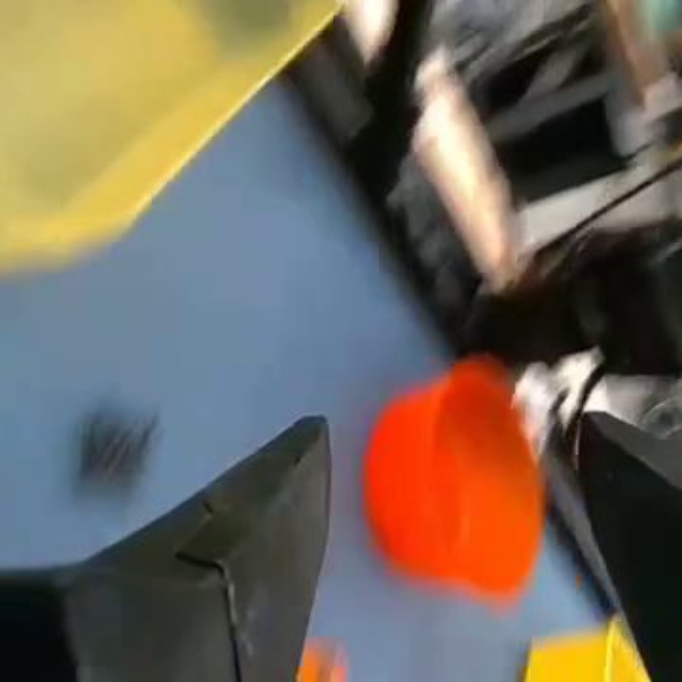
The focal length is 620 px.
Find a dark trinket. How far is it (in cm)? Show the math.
Location: (118, 442)
Opposite edges: (98, 492), (124, 407)
Apparent size = sqrt((124 - 98)**2 + (492 - 407)**2) = 89 px
Physical size ~ 2.8 cm
Distance from the camera = focal length * physical size / apparent size = 620 * 2.8 / 89 = 19.5 cm
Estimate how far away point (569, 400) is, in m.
0.48
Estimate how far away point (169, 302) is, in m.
0.23
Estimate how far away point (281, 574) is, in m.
0.08
